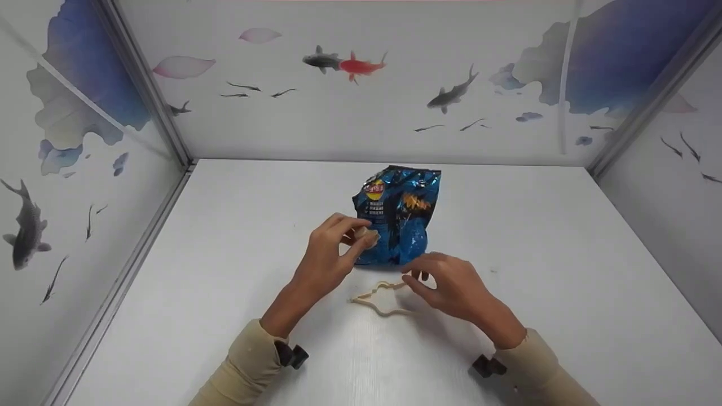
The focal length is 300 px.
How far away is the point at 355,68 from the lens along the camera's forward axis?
70.0 centimetres

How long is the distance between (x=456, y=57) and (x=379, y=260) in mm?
486

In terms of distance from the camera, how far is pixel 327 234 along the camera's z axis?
452 millimetres

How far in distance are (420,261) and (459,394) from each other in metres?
0.217

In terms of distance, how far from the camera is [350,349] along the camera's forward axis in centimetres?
52.3

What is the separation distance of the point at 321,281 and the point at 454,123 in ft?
1.902

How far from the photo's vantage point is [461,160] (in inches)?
34.84

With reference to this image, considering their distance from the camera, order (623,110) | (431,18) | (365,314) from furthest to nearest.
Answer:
(623,110), (431,18), (365,314)

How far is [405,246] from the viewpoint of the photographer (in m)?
0.599

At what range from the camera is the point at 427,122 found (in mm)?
795

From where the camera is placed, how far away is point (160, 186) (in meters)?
0.793

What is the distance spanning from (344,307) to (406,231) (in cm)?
19.0

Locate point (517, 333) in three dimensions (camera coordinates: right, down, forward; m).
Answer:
(0.232, 0.189, 0.430)

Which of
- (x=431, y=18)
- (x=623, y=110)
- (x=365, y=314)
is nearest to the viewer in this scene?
(x=365, y=314)

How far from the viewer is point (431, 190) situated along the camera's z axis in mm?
582

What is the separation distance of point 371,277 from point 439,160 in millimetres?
453

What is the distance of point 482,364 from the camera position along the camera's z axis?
47.3cm

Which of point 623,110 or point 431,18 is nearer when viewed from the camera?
point 431,18

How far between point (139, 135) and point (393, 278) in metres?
0.671

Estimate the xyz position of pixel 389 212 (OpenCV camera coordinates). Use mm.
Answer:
(67, 19, 585)

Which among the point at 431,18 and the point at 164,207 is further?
the point at 164,207

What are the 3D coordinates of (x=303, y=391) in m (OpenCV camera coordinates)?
(-0.084, 0.303, 0.479)
